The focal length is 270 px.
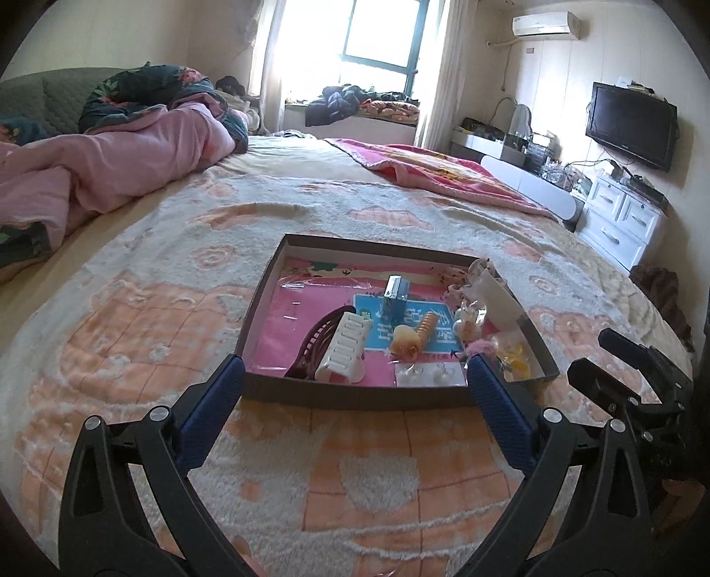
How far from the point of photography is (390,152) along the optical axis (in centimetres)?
123.6

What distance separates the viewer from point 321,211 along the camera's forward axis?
0.535 meters

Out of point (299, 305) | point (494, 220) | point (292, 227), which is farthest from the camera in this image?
point (494, 220)

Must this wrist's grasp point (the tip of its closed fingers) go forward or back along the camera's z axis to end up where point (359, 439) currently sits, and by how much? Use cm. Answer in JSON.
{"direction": "forward", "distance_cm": 5.2}

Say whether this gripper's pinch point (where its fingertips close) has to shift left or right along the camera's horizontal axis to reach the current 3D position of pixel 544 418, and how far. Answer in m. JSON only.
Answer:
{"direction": "right", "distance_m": 0.057}

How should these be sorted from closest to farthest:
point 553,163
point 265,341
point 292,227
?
point 265,341 < point 292,227 < point 553,163

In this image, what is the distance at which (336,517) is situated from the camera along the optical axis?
127 mm

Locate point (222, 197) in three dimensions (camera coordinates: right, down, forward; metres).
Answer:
(-0.296, -0.191, 0.541)

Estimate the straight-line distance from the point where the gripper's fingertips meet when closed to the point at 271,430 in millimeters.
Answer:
109

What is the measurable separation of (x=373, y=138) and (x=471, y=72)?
1.434 meters

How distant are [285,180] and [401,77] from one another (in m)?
3.144

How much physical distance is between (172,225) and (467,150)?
9.331 ft

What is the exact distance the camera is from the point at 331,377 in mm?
191

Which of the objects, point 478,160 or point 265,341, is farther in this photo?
point 478,160

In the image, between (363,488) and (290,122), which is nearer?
(363,488)

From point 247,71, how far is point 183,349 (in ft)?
9.122

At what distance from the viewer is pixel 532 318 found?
34.4 cm

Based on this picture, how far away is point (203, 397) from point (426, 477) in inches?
6.64

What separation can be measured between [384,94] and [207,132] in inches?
101.50

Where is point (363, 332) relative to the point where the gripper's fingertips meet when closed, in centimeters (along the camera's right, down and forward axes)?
(0.8, 0.7, 9.8)

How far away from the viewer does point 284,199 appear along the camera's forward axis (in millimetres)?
566

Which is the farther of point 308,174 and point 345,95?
point 345,95

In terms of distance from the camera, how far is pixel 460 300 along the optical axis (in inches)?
12.37

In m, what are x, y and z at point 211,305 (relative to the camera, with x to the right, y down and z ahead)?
(-0.164, 0.025, 0.284)

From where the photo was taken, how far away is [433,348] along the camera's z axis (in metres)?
0.273

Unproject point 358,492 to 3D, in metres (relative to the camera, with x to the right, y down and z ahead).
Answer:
(0.003, 0.141, 0.145)

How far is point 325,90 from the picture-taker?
7.652 ft
